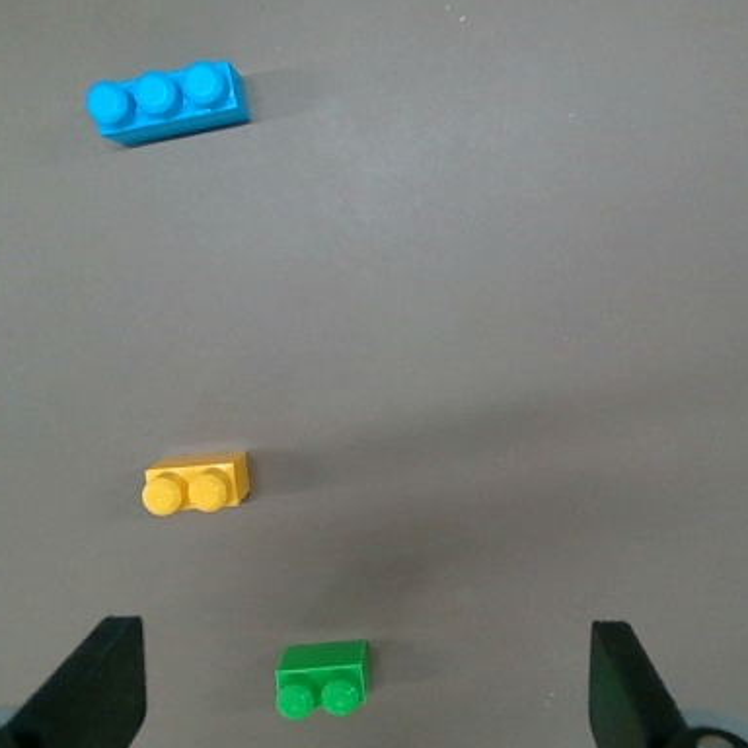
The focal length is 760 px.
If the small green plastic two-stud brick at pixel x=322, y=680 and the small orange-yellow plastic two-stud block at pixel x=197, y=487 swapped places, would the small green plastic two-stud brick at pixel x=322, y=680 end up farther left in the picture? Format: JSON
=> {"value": "yes"}
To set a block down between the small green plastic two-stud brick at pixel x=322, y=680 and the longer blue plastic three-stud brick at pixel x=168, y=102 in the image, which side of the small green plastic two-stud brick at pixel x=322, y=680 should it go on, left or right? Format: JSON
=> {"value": "left"}
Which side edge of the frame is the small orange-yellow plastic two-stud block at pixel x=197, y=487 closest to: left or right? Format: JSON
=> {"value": "left"}
